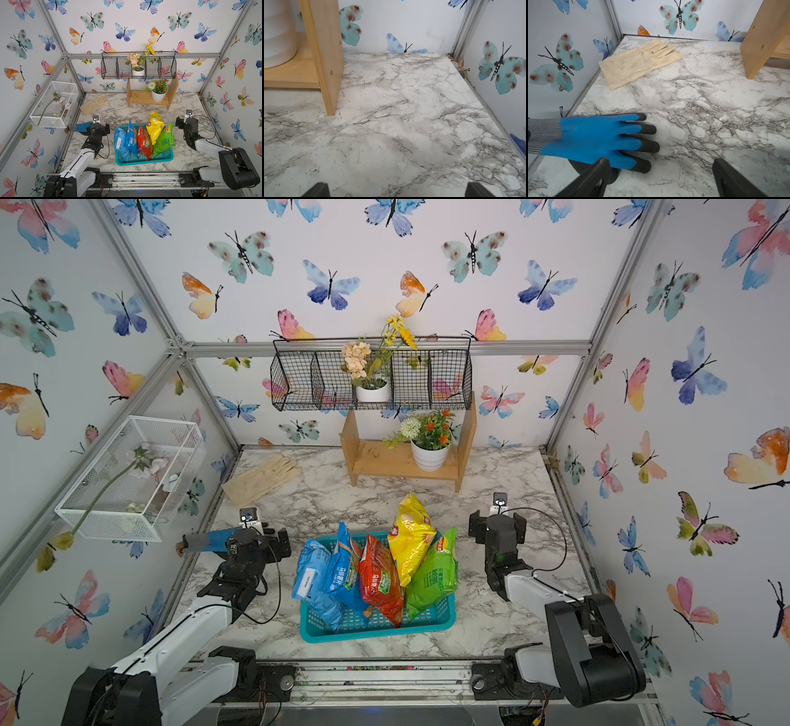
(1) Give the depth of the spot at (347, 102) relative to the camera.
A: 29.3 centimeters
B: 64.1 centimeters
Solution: A
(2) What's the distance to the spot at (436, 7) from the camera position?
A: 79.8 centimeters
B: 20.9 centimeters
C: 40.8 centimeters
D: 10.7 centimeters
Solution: C
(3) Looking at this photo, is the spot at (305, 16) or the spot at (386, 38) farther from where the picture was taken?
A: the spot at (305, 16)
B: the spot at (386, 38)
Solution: B
